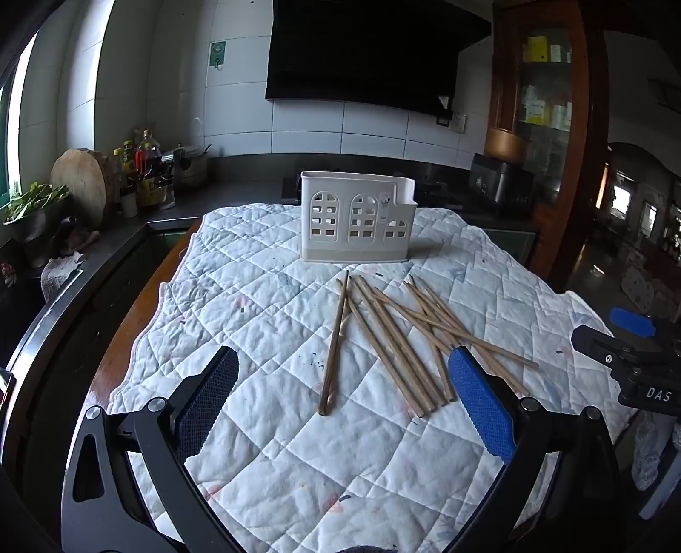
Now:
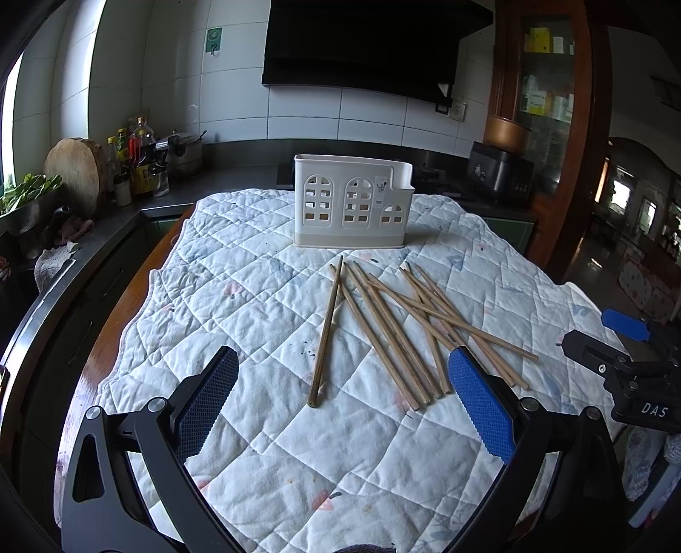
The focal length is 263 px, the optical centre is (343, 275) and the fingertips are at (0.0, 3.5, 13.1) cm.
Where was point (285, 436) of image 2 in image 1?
[297, 443]
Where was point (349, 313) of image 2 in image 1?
[355, 326]
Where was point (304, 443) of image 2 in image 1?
[315, 449]
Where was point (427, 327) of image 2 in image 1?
[431, 338]
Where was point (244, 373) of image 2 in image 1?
[256, 383]
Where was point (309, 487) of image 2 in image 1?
[320, 490]
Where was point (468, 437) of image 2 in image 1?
[471, 442]
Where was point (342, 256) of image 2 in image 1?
[348, 270]
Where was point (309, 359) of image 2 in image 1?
[318, 369]
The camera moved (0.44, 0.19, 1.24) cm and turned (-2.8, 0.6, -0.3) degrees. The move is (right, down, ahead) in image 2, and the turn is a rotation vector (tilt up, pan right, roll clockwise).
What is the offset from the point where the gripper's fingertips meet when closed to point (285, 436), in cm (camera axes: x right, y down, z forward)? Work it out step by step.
Match in image 1: (297, 443)
Lens distortion: too large to triangulate
Depth ~ 17.5 cm
Right of the camera ~ -4.6 cm
Down from the camera ~ 12.7 cm
From the fingertips = (right, down, depth) - fingertips = (-4.6, 12.7, 17.5) - (0.0, 3.5, 13.1) = (-4.6, 9.2, 4.4) cm
Between the fingers? no
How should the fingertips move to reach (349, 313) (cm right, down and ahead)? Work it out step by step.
Match in image 1: (355, 326)
Lens distortion: small
With the camera's turn undone = (355, 326) rotated by (2.8, -0.6, 0.3) degrees = (352, 313)
Shift in x = 352 - 349 = 3 px, too small to triangulate
Depth ~ 30.2 cm
Right of the camera ~ 0.6 cm
Down from the camera ~ 4.5 cm
From the fingertips = (right, down, depth) - fingertips = (0.6, 4.5, 30.2) - (0.0, 3.5, 13.1) = (0.6, 1.0, 17.1) cm
Between the fingers? no
